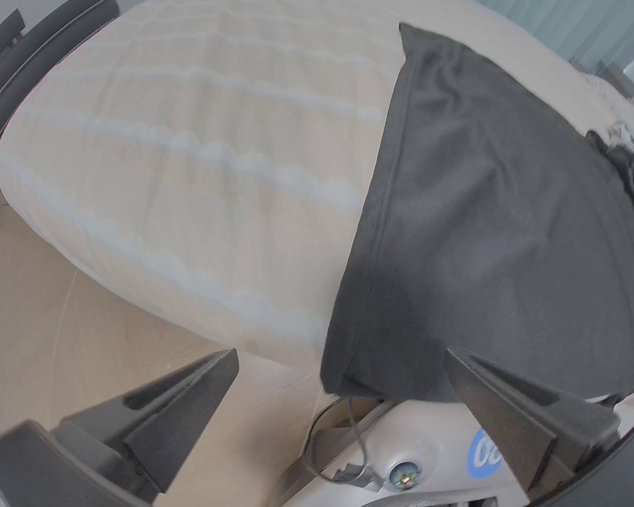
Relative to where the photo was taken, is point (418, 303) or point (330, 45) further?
point (330, 45)

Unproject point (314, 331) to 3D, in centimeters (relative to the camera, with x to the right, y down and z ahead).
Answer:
(-0.2, 4.1, 11.5)

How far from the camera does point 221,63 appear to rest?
16.3 cm

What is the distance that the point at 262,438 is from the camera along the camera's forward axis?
43.4 cm

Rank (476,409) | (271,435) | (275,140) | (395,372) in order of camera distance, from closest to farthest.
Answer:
(476,409)
(395,372)
(275,140)
(271,435)

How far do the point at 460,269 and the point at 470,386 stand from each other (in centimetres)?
7.4

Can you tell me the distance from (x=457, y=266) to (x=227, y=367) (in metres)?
0.134

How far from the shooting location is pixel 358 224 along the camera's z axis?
0.126m

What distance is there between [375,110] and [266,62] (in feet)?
0.375

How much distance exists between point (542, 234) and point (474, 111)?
13.2cm

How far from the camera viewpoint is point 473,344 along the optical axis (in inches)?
4.49

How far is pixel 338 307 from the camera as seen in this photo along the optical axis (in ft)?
0.375

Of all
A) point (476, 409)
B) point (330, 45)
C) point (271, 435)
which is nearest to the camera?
point (476, 409)

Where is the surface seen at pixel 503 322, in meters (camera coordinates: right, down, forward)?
(0.122, 0.047, 0.116)

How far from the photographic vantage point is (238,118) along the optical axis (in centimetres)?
14.3

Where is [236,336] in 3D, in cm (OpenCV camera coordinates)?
(-4.7, 4.8, 12.4)

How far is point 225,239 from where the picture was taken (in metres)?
0.120

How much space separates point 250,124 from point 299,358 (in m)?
0.157

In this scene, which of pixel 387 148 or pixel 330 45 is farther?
pixel 330 45

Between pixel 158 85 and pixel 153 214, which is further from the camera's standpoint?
pixel 158 85

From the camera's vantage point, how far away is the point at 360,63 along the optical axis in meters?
0.175

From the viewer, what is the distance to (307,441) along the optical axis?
1.421ft

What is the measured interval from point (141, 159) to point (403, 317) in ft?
0.646
